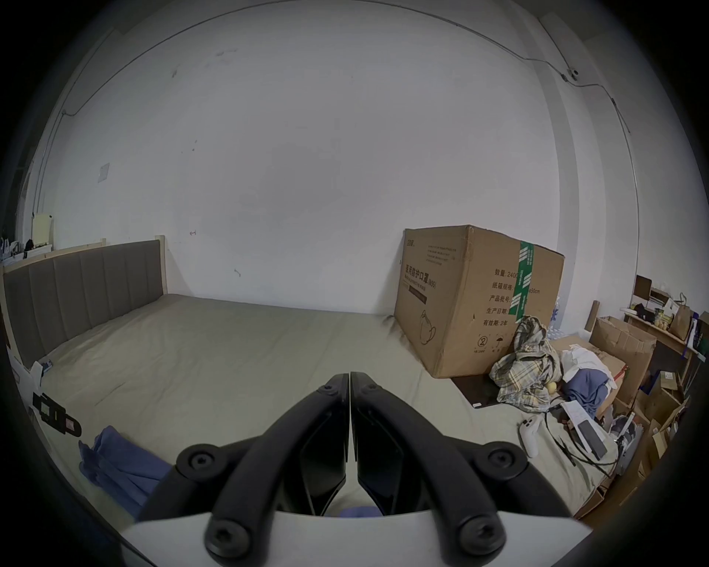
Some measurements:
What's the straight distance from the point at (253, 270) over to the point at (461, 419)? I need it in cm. 116.5
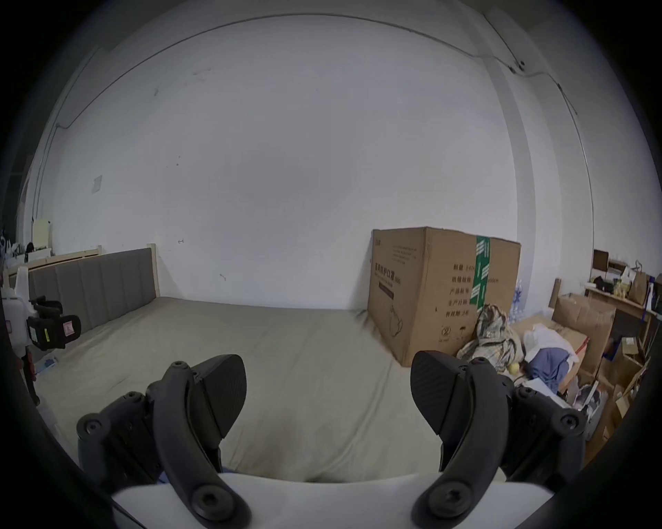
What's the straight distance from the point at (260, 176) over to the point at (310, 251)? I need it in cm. 55.0
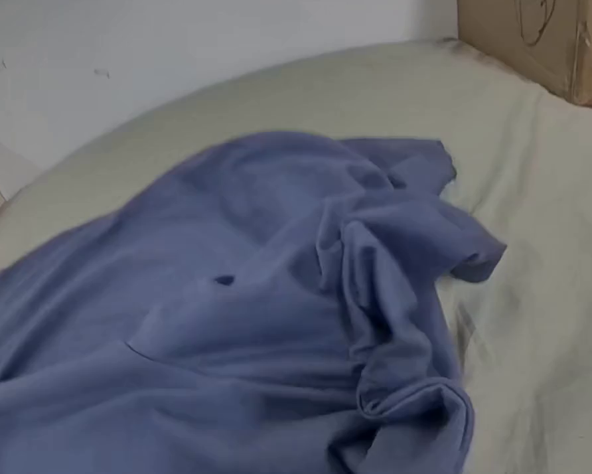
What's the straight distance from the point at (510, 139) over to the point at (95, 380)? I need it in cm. 35.3
